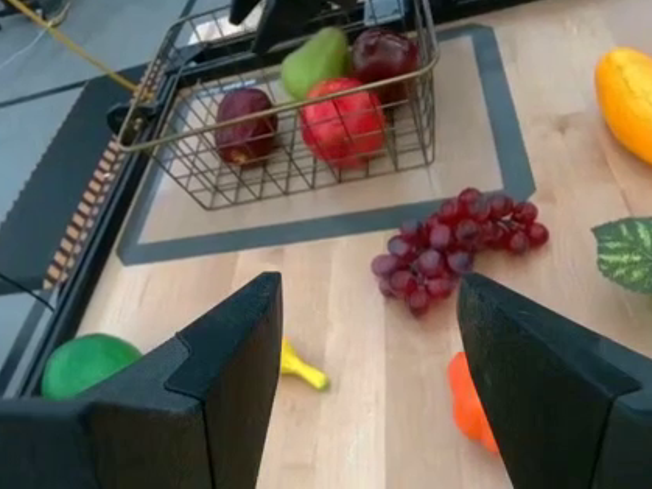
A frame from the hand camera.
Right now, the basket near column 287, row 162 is 43.6 cm from the gripper tips.
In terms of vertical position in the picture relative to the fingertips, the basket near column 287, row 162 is further up.
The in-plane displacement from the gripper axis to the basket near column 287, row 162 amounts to 5.0 cm left and 7.7 cm down.
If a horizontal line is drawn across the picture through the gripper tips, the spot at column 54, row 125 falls above it.
